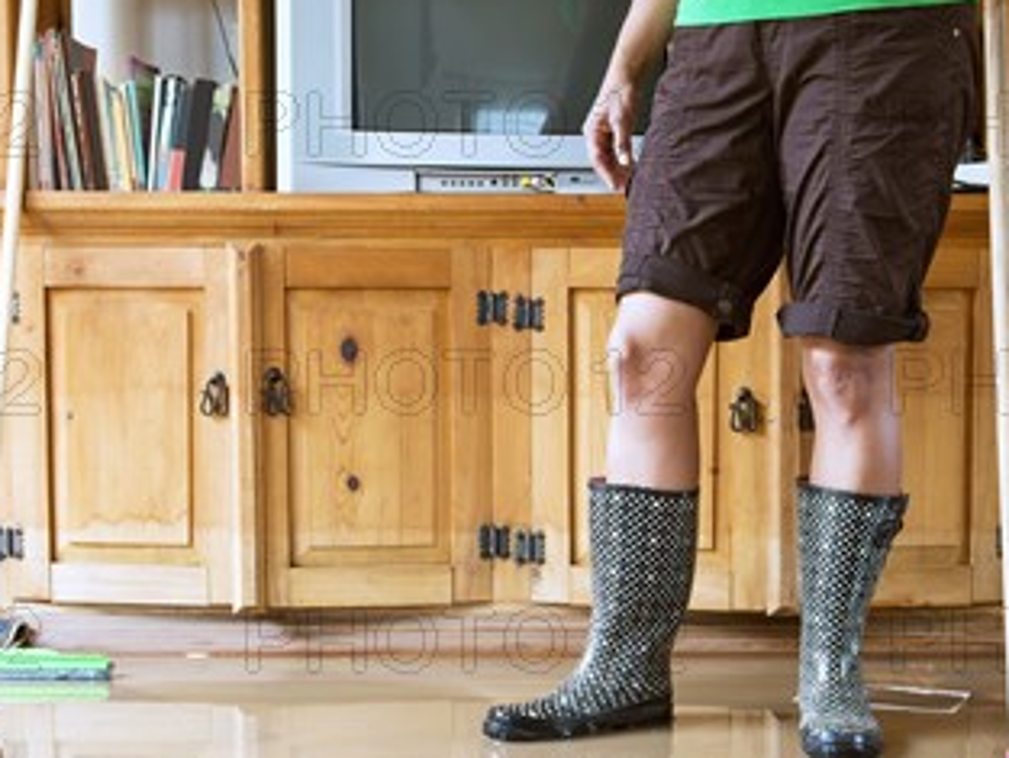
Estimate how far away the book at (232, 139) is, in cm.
255.3
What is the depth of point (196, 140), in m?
2.543
